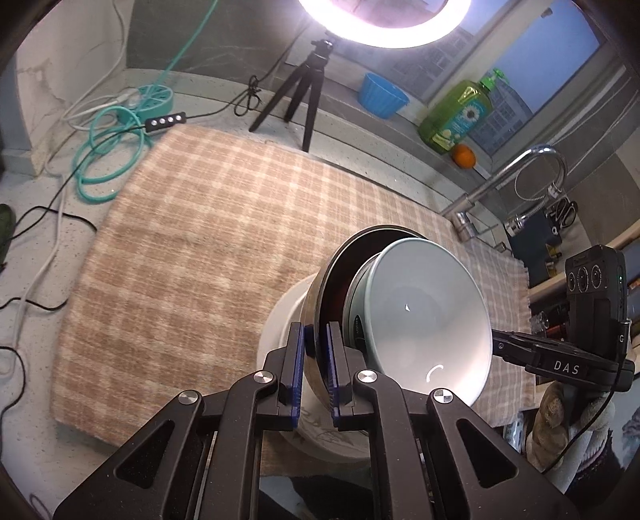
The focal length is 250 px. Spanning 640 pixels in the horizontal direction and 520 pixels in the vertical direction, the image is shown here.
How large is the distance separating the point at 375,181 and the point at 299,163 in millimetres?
194

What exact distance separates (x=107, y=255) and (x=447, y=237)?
1.789 ft

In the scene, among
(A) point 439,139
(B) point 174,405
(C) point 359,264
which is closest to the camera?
(B) point 174,405

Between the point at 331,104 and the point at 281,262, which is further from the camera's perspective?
the point at 331,104

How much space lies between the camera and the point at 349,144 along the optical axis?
49.1 cm

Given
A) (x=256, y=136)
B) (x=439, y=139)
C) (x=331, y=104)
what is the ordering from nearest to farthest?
(x=256, y=136), (x=331, y=104), (x=439, y=139)

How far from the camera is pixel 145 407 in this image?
152 mm

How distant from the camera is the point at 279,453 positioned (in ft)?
0.594

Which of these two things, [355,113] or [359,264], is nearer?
[359,264]

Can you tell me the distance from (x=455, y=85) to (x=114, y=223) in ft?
2.395

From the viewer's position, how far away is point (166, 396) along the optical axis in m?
0.165

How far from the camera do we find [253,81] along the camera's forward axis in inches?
11.77

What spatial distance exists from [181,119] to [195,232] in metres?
0.221

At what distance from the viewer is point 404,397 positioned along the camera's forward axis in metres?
0.071

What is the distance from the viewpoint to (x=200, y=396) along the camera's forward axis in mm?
65

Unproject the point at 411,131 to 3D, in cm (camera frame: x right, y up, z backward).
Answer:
(23.0, 32.4, -49.9)

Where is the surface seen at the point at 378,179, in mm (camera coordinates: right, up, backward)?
(131, 181, -481)

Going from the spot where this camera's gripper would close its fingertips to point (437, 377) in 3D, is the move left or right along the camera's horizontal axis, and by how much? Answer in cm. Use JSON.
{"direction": "right", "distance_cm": 7.3}

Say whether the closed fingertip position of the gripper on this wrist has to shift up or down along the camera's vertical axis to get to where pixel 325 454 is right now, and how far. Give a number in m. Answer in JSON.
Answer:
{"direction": "down", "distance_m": 0.128}

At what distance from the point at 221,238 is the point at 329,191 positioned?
179mm

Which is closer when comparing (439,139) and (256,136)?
(256,136)

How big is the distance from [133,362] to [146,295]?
6.6 cm

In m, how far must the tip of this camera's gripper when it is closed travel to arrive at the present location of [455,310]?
0.099

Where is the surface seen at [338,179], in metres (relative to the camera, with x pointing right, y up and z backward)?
(0.036, 0.138, -0.374)

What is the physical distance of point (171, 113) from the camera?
1.095 feet

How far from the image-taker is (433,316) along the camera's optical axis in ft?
0.475

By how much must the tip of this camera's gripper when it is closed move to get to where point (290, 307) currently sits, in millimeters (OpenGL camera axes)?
(-23, -3, -90)
